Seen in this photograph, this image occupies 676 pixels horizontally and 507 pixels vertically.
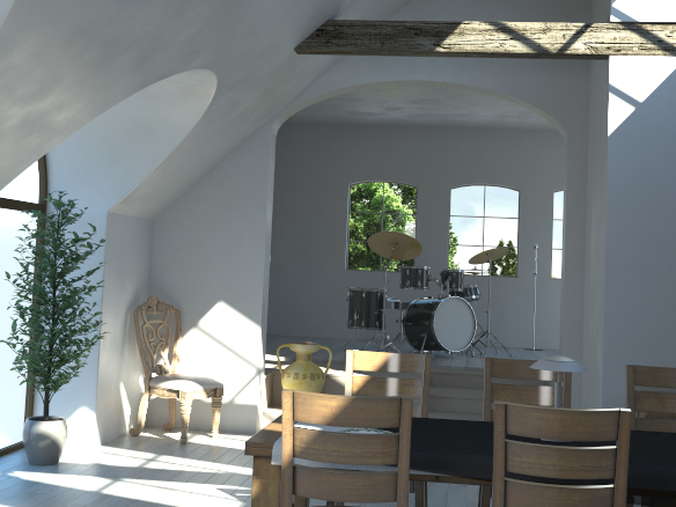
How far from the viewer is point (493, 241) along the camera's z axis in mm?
13972

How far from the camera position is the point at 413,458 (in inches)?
159

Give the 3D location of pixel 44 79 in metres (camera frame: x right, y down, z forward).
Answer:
(-1.51, -0.89, 5.24)

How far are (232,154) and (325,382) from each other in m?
2.30

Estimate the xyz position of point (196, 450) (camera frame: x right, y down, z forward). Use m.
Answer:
(-1.09, 1.52, 8.04)

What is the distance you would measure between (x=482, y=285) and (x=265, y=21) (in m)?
7.75

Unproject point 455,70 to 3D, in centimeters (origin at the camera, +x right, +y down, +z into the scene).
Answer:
(102, -159, 883)

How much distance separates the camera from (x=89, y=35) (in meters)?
5.16

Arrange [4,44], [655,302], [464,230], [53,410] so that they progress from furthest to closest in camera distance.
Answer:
[464,230], [53,410], [655,302], [4,44]

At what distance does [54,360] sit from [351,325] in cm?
486

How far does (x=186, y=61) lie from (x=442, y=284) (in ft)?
20.4

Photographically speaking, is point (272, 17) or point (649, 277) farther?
point (649, 277)

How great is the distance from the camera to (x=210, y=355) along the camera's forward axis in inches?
356

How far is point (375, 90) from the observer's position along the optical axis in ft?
37.3

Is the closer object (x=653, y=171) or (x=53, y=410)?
(x=653, y=171)

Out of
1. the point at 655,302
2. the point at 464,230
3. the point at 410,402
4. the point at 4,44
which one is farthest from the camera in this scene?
the point at 464,230

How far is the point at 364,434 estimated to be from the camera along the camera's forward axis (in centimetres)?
364

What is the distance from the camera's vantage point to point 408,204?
46.3ft

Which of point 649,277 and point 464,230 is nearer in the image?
point 649,277

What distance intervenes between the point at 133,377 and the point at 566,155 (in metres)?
4.15

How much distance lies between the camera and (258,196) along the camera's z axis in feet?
29.6

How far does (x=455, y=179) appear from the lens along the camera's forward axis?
13.9 meters

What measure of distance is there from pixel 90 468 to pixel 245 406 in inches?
79.1
